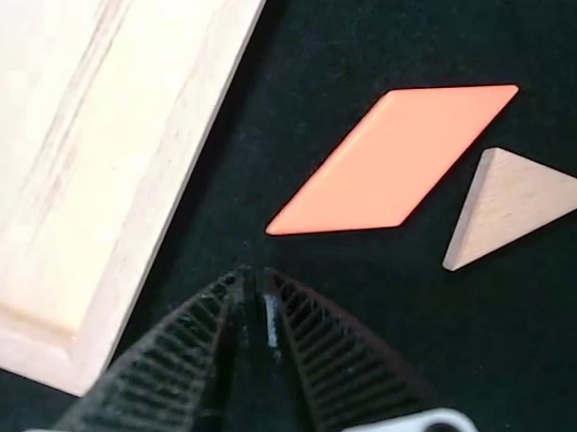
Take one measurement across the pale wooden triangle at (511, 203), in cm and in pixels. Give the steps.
True size: about 2.6 cm
Edges: (485, 150), (527, 233)
Size in pixels = sqrt((527 - 485)^2 + (233 - 150)^2) = 93 px
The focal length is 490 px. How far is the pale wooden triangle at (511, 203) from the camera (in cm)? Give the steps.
Depth = focal length * true size / size in pixels = 490 * 2.6 / 93 = 13.7 cm
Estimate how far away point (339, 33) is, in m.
0.133
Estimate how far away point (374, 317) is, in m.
0.140
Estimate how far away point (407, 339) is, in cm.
14.2
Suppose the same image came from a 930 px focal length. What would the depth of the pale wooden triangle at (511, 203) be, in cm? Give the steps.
Depth = focal length * true size / size in pixels = 930 * 2.6 / 93 = 26.0 cm
